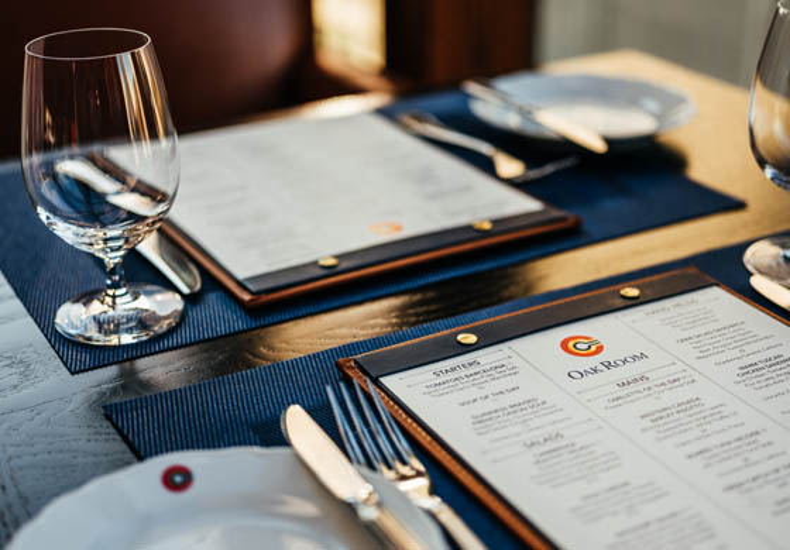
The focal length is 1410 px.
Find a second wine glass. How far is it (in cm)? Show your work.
Pixel: (100, 169)
Edge pixels: (83, 31), (123, 341)
Size in the image = √((123 − 83)² + (341 − 31)²) = 313 px
Physical size ≈ 16.8 cm
Distance from the camera = focal length × physical size / size in the image = 1410 × 16.8 / 313 = 75.7 cm
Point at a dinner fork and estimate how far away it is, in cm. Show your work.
Pixel: (481, 147)
Edge pixels: (398, 116), (573, 165)
Size in the image = √((573 − 398)² + (165 − 116)²) = 182 px
Physical size ≈ 13.2 cm
Distance from the camera = focal length × physical size / size in the image = 1410 × 13.2 / 182 = 102.3 cm
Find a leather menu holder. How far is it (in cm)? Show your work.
Pixel: (375, 255)
Edge pixels: (209, 272), (579, 224)
Size in the image = √((579 − 209)² + (272 − 224)²) = 373 px
Physical size ≈ 22.6 cm
Distance from the camera = focal length × physical size / size in the image = 1410 × 22.6 / 373 = 85.4 cm
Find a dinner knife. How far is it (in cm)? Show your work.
Pixel: (539, 116)
Edge pixels: (463, 82), (608, 148)
Size in the image = √((608 − 463)² + (148 − 82)²) = 159 px
Physical size ≈ 11.2 cm
Distance from the camera = focal length × physical size / size in the image = 1410 × 11.2 / 159 = 99.3 cm
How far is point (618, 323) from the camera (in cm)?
78.1
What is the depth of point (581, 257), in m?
0.872
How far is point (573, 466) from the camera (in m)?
0.680
